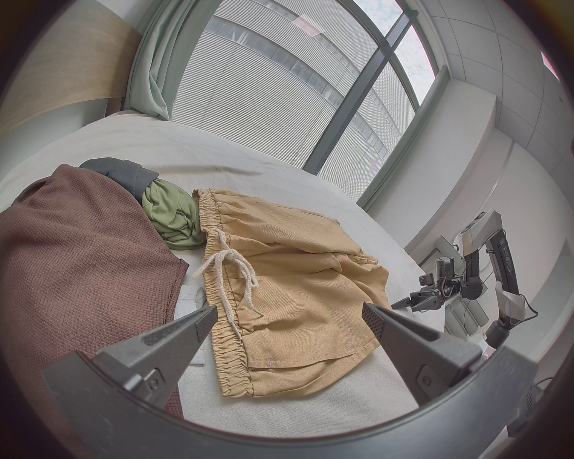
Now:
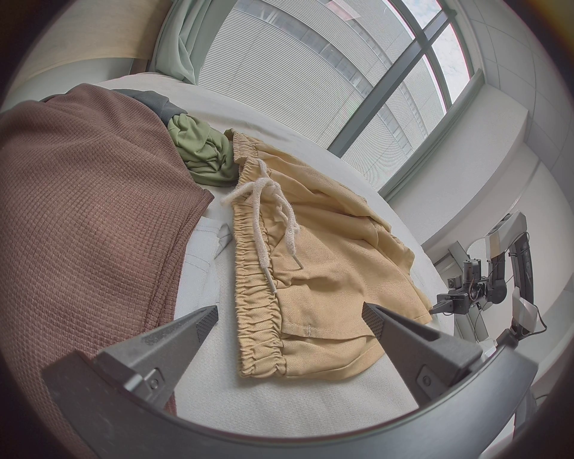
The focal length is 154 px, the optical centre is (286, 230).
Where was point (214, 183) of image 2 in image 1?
[188, 248]
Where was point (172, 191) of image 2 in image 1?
[156, 272]
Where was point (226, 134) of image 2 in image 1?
[194, 195]
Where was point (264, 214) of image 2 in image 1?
[229, 274]
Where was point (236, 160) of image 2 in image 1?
[202, 229]
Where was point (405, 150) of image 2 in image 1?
[381, 154]
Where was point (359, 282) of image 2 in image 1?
[320, 314]
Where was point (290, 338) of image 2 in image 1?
[255, 370]
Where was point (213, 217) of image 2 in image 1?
[190, 284]
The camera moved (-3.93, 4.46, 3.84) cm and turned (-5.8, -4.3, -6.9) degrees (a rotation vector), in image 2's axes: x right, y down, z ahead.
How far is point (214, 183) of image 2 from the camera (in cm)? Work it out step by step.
Match in image 1: (188, 248)
Lens distortion: too large to triangulate
Depth ≈ 16.8 cm
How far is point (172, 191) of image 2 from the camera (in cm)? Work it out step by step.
Match in image 1: (156, 272)
Lens distortion: too large to triangulate
Depth ≈ 10.1 cm
